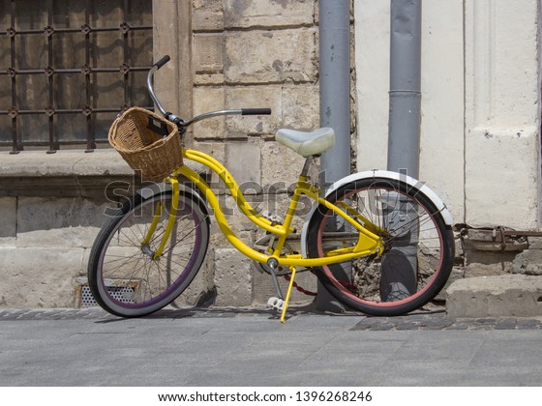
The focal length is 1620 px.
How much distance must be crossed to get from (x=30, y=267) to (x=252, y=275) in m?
1.56

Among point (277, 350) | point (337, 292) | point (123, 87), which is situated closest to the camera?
point (277, 350)

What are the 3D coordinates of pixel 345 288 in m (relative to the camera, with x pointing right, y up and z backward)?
(0.41, -0.48, -9.01)

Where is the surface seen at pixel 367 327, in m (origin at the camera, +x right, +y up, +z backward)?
(0.50, -0.64, -8.33)

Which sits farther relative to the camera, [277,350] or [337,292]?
[337,292]

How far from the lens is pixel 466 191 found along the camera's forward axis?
31.7 ft

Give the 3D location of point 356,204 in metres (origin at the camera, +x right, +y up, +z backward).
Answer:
(0.49, -0.01, -9.15)

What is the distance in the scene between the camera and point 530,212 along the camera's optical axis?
9494 millimetres

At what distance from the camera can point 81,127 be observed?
10981 millimetres

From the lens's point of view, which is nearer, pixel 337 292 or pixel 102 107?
pixel 337 292

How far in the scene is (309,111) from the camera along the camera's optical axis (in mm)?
10043

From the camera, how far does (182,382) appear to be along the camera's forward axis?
629 cm

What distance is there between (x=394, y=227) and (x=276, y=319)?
84cm

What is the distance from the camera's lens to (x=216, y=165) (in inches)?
357

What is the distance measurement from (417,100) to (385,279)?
1.09 metres

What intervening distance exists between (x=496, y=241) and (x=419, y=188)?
988 mm

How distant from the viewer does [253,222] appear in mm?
10014

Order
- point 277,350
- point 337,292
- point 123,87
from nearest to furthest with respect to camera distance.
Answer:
point 277,350
point 337,292
point 123,87

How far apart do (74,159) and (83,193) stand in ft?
0.76

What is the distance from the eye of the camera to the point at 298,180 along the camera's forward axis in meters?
9.31

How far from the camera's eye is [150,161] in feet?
28.3

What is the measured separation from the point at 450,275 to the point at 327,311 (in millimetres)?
756

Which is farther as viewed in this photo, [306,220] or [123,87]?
[123,87]
